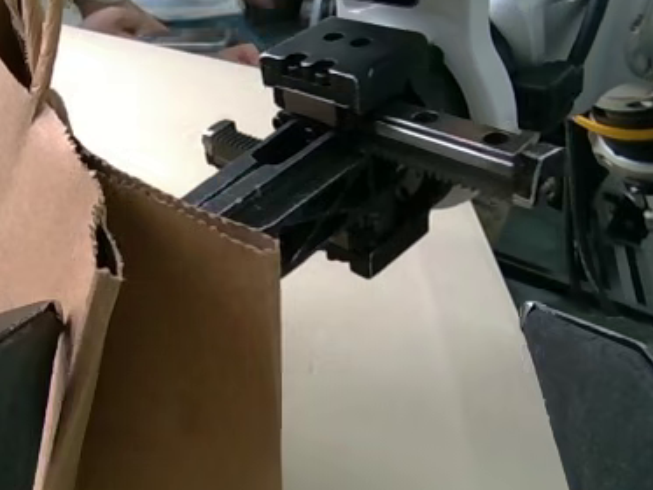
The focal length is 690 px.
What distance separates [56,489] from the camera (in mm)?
91

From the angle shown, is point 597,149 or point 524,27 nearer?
point 524,27

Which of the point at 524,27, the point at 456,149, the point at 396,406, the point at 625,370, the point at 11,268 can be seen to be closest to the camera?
the point at 625,370

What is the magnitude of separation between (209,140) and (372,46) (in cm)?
7.2

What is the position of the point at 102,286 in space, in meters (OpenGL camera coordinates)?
(-0.031, -0.006, -0.094)

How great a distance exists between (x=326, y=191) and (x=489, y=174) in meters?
0.038

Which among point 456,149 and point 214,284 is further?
point 456,149

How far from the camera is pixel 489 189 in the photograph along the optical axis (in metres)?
0.165

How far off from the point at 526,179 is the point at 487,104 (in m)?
0.047

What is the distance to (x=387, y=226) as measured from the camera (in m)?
0.200

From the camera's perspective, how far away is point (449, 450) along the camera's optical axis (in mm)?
283

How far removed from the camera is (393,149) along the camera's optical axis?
6.87 inches

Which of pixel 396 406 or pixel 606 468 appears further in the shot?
pixel 396 406

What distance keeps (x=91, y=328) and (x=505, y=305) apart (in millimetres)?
334

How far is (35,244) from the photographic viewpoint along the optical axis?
106 millimetres

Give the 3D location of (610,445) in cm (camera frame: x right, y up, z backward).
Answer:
(3.4, -2.4, -8.5)

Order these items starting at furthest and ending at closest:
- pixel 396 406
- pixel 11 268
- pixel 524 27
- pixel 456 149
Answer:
pixel 396 406, pixel 524 27, pixel 456 149, pixel 11 268

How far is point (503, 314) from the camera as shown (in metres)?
0.390

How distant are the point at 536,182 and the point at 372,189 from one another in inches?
1.72

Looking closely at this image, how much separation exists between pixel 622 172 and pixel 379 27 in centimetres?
19.1

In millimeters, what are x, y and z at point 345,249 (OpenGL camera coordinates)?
(5, -1, -203)

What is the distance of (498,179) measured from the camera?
6.35 inches

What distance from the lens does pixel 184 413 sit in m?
0.112
